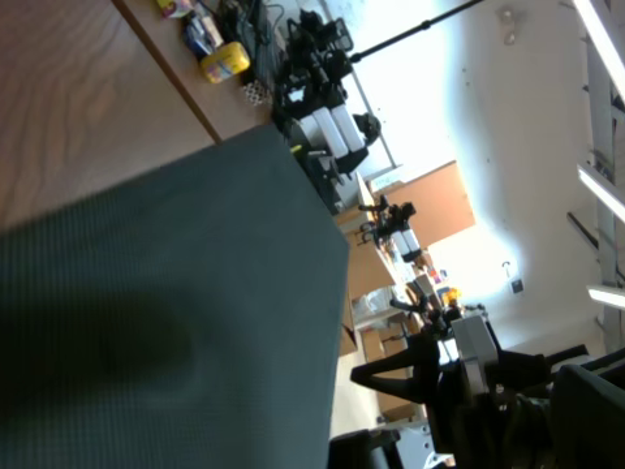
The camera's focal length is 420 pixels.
A string stretched from the surface at 564,104 to the surface at 350,224 would measure 8.6 feet.
A straight line from the surface at 91,43 to the surface at 85,140 would be 0.6 feet long.
The surface at 85,140 lies at roughly 1.6 feet from the camera.
Of the surface at 91,43 and the surface at 350,224, the camera is closer to the surface at 91,43.
The distance from the camera to the surface at 443,209 is 13.5 feet.
Checking the surface at 21,136 against the surface at 564,104, the one with less depth is the surface at 21,136.
